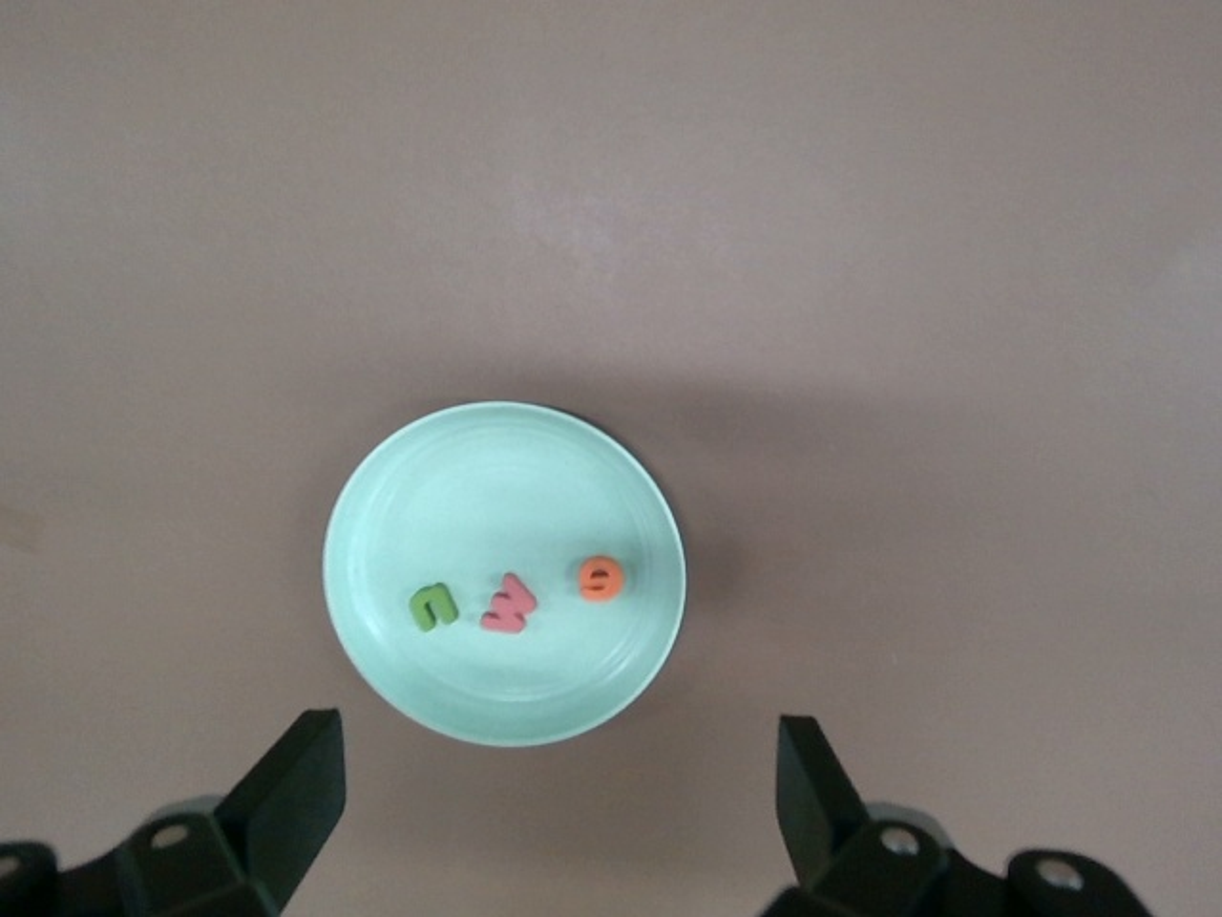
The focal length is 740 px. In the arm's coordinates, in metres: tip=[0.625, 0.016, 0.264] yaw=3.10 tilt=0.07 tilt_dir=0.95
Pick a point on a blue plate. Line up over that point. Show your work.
Blue plate: at (482, 491)
Where the gripper would land: (610, 489)
Error right in the picture ≈ -0.072 m
Error up in the picture ≈ -0.002 m
Picture right, in the arm's axes = (cos(yaw), sin(yaw)) = (cos(3.10), sin(3.10)) = (-0.999, 0.042)
Picture up, in the arm's axes = (-sin(yaw), cos(yaw)) = (-0.042, -0.999)
Move = error right × picture right + error up × picture up = -0.072 × (-0.999, 0.042) + (-0.002) × (-0.042, -0.999) = (0.072, -0.001) m
Target = tip + move = (0.625, 0.016) + (0.072, -0.001) = (0.697, 0.015) m
Length of the move = √(0.072² + (-0.001)²) = 0.072 m
Lined up before the move (within 0.02 m)? 0.072 ≥ 0.02, so no
